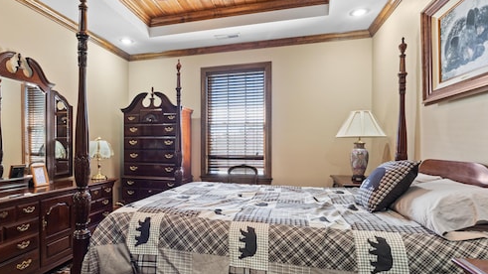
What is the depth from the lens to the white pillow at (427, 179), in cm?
185.9
